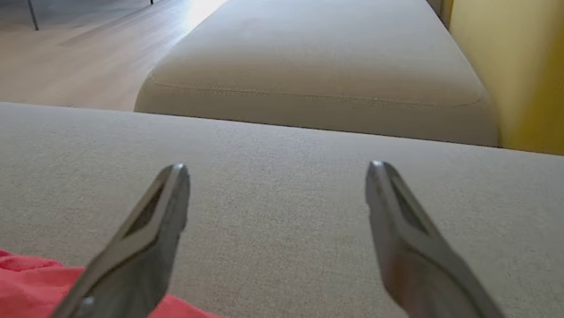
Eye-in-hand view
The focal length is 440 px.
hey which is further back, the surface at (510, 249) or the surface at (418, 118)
the surface at (418, 118)
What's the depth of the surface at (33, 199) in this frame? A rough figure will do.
14 inches
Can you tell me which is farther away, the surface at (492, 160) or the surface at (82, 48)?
the surface at (82, 48)
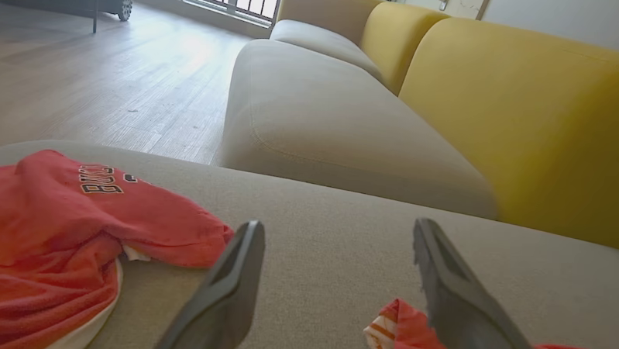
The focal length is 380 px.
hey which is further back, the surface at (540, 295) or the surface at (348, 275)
the surface at (540, 295)
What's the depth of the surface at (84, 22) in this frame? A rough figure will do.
86 inches
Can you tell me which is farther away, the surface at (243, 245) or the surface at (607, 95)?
the surface at (607, 95)
